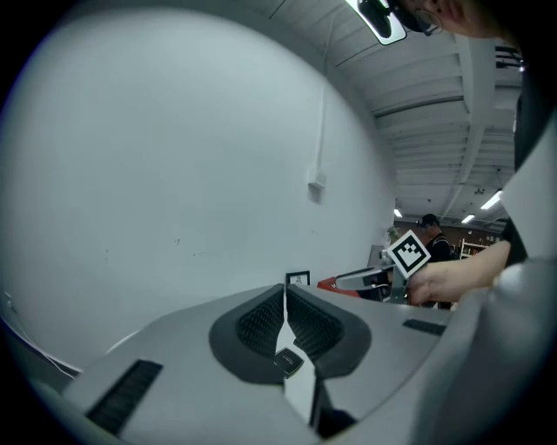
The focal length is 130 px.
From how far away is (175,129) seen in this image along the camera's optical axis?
0.29 m

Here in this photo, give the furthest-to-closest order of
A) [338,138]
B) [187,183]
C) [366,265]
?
[366,265], [338,138], [187,183]

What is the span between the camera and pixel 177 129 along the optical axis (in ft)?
0.98

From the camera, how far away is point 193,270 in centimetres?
37.5

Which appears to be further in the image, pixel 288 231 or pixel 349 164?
pixel 349 164

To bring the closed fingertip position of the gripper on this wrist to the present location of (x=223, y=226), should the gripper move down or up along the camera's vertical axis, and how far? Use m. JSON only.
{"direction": "up", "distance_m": 0.038}

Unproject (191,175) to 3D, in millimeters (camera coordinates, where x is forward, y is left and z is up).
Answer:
(348, 279, 146)

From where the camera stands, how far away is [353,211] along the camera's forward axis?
2.906 ft

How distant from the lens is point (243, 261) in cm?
47.2

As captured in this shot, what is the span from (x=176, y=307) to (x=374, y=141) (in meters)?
1.99

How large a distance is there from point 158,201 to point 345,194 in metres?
0.95

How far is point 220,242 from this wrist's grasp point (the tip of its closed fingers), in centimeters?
37.8

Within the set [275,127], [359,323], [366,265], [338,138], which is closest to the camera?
[359,323]

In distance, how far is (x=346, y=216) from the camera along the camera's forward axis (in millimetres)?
836

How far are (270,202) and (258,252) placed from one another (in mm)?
205

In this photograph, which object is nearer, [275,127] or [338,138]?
[275,127]

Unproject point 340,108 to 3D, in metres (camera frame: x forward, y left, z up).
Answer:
(0.741, -0.445, 0.849)

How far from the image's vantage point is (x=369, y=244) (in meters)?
1.14

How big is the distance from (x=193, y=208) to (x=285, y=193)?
1.150 ft

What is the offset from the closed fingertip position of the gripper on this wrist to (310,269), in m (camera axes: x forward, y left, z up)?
(0.568, -0.152, -0.208)

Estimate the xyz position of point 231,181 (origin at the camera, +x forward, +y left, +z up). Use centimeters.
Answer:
(42.3, 16.7, 14.0)

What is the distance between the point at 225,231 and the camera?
1.406 feet

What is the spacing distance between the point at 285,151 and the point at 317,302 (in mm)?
574

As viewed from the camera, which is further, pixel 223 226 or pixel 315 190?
pixel 315 190

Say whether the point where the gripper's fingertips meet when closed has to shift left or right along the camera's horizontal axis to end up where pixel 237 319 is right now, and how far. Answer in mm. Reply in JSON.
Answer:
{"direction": "left", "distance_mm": 31}

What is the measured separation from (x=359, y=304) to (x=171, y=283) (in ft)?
1.67

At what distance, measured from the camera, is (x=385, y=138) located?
4.650 feet
